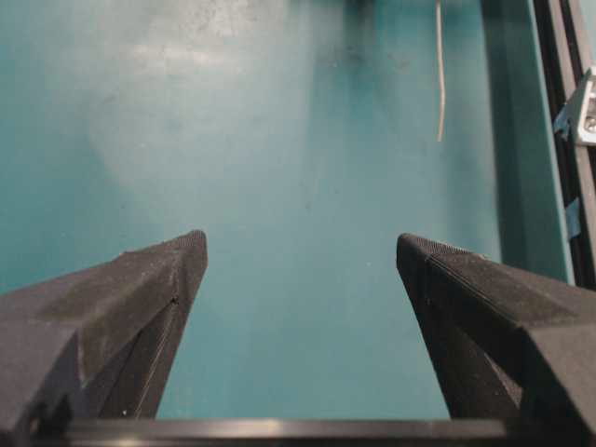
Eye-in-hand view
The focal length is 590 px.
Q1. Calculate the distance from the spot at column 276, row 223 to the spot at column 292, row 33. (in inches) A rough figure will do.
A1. ~6 in

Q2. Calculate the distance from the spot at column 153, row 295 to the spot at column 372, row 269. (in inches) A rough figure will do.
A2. ~7 in

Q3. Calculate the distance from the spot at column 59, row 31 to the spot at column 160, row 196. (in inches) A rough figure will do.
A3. ~6 in

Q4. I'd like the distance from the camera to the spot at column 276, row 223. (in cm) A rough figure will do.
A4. Maybe 30 cm.

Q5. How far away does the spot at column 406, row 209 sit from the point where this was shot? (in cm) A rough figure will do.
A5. 31 cm or so.

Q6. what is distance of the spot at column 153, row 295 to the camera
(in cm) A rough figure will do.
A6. Looks like 12 cm.

